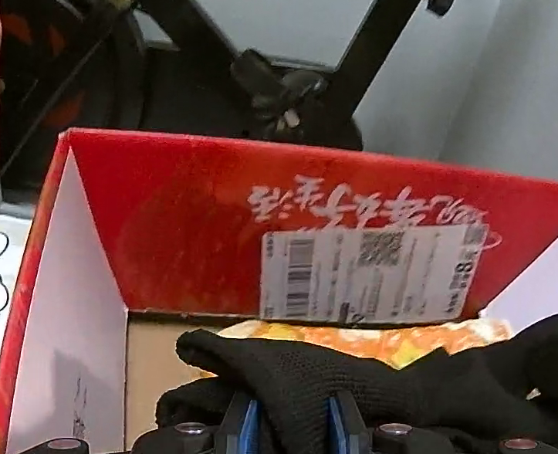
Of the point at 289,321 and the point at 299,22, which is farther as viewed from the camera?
the point at 299,22

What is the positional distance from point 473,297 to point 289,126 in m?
0.476

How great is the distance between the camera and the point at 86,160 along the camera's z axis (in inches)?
10.16

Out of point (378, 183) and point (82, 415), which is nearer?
point (82, 415)

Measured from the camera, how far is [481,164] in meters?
1.106

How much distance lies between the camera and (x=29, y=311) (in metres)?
0.176

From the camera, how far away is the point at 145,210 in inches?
11.02

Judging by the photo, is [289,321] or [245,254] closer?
[245,254]

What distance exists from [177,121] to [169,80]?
0.084m

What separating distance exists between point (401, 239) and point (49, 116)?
856 millimetres

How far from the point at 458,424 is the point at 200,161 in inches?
6.43

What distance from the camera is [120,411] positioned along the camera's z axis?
0.265 metres

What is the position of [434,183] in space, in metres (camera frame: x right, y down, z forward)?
(0.081, -0.023, 0.294)

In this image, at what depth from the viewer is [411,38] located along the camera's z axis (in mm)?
1160

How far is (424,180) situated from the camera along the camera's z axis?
292 mm

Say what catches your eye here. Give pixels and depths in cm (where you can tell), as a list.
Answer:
- orange floral cloth (377, 341)
- black knitted glove (301, 401): 13.3 cm
- open red box (161, 199): 27.7 cm

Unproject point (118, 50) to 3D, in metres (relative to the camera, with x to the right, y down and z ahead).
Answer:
(-0.268, -0.297, 0.910)

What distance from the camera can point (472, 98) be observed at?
118.9 cm
